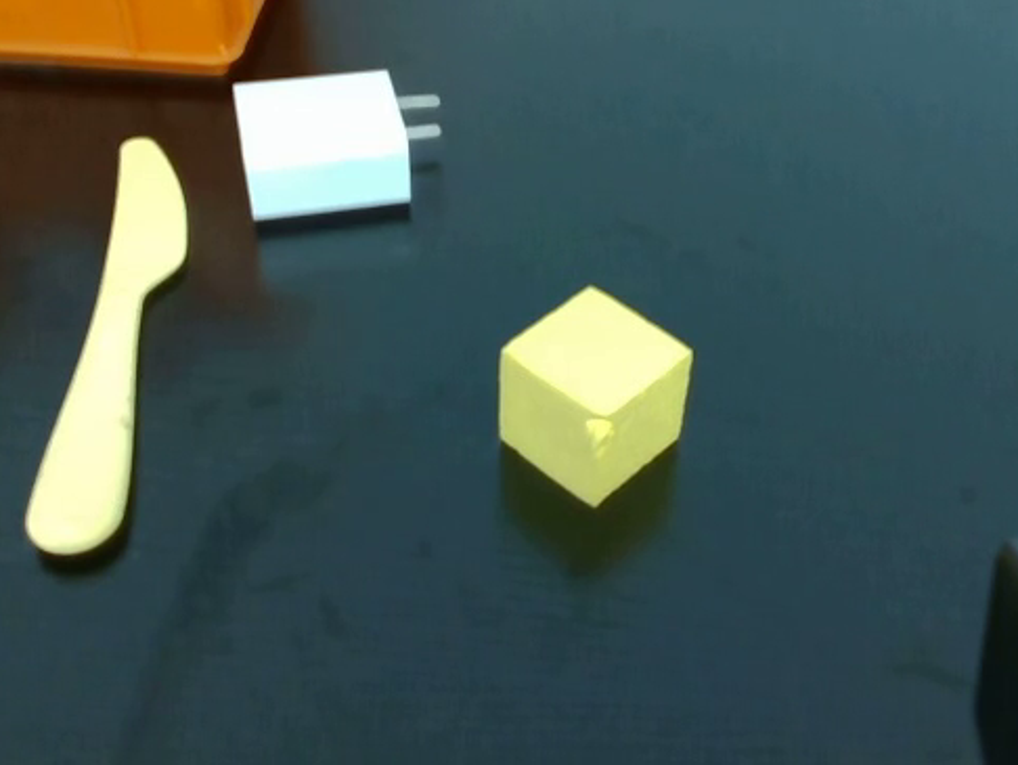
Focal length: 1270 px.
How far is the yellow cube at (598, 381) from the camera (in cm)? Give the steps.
Physical size ≈ 4.8 cm
Edges: (538, 466), (643, 320)
Size in pixels = √((643 − 538)² + (466 − 320)²) = 180 px
Distance = focal length × physical size / size in pixels = 1270 × 4.8 / 180 = 33.9 cm
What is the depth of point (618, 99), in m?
0.484
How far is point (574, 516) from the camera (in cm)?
33.2
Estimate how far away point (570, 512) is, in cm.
33.3
